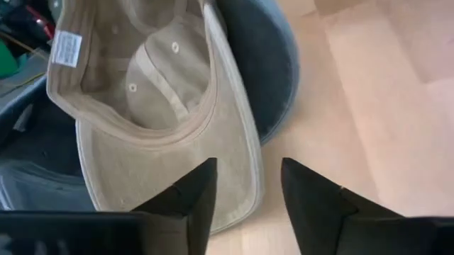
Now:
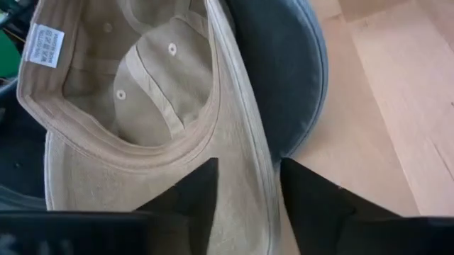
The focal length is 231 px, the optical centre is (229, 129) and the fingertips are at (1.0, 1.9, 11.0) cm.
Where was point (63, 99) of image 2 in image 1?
[83, 93]
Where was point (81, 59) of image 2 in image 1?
[95, 59]
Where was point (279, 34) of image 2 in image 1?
[260, 34]
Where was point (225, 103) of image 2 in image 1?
[221, 89]
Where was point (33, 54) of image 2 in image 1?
[58, 57]
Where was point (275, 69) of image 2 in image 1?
[259, 61]
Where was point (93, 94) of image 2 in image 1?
[107, 88]
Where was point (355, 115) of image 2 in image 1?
[324, 94]
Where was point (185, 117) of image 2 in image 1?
[189, 103]
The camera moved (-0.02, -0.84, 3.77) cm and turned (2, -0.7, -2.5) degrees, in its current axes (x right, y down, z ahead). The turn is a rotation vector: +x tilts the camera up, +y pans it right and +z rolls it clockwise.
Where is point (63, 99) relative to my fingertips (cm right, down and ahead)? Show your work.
In image 1: (83, 93)
Lens distortion: small
With the camera's turn undone = (83, 93) rotated by (-2, 0.7, 2.5) degrees = (89, 95)
Parallax in x = 89 - 63 = 26 px
Pixels from centre = 89 - 229 = -140 px
Depth = (focal length * move right - pixels from centre * move ahead) / parallax = (231 * (-0.02) - (-140) * 3.77) / 26 = (-4.62 - (-527.8)) / 26 = 523.18 / 26 = 20.1 cm
Right of the camera ≈ -14.6 cm
Down from the camera ≈ -2.7 cm
From the fingertips = (right, down, depth) - fingertips = (-14.6, -2.7, 20.1) - (1.0, 1.9, 11.0) = (-15.6, -4.6, 9.1) cm
Between the fingers? no
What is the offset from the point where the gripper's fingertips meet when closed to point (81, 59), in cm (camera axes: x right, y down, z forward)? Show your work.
In image 1: (95, 59)
Lens distortion: small
With the camera's turn undone = (95, 59) rotated by (-2, 0.7, 2.5) degrees = (103, 63)
Parallax in x = 103 - 81 = 22 px
Pixels from centre = 103 - 229 = -126 px
Depth = (focal length * move right - pixels from centre * move ahead) / parallax = (231 * (-0.02) - (-126) * 3.77) / 22 = (-4.62 - (-475.02)) / 22 = 470.4 / 22 = 21.4 cm
Right of the camera ≈ -13.9 cm
Down from the camera ≈ -6.6 cm
From the fingertips = (right, down, depth) - fingertips = (-13.9, -6.6, 21.4) - (1.0, 1.9, 11.0) = (-14.9, -8.5, 10.4) cm
Between the fingers? no
